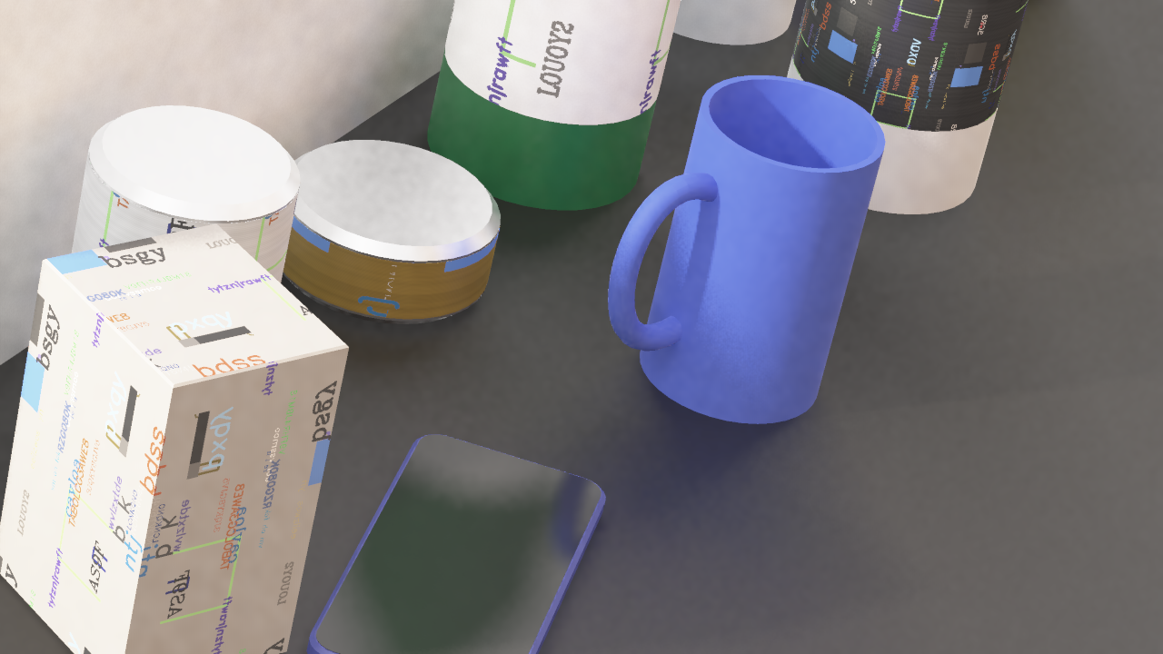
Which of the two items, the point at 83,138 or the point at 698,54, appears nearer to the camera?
the point at 83,138

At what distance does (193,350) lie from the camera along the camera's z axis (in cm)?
141.7

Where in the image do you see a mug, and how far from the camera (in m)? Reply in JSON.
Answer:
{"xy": [751, 249], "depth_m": 1.643}

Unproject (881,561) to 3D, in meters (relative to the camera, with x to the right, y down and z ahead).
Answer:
(0.109, 0.085, 1.621)

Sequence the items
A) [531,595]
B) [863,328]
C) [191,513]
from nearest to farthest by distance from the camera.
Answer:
[191,513] < [531,595] < [863,328]

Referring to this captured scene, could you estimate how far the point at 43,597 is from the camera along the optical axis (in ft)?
4.88

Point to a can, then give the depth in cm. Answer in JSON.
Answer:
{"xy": [390, 232], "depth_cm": 167.9}

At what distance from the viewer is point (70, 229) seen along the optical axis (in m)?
1.62

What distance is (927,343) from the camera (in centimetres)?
175.9

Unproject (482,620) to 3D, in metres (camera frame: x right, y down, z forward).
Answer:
(-0.034, 0.100, 1.526)

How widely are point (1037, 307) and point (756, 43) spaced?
0.21m

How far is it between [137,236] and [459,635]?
6.89 inches

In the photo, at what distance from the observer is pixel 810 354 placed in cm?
167.8

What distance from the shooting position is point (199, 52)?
65.12 inches

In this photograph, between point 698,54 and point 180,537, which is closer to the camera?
point 180,537

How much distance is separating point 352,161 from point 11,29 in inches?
9.11

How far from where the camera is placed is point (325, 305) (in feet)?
5.55

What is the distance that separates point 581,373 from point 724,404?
5.6cm

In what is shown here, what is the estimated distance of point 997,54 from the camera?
1.82 metres
